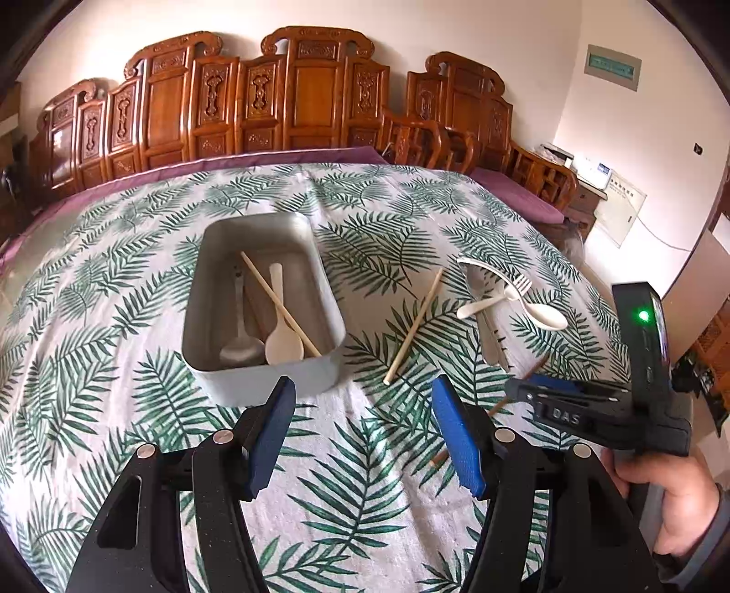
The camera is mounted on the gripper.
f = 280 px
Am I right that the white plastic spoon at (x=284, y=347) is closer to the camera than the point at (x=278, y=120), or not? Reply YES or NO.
YES
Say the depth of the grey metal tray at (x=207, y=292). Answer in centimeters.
25.1
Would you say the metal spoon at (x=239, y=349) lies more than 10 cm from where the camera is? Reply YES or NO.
YES
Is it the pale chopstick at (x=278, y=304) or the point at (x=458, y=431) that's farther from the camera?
pale chopstick at (x=278, y=304)
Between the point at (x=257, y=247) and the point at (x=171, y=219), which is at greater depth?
point at (x=171, y=219)
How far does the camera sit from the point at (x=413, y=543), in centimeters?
14.1
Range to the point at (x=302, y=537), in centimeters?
13.6
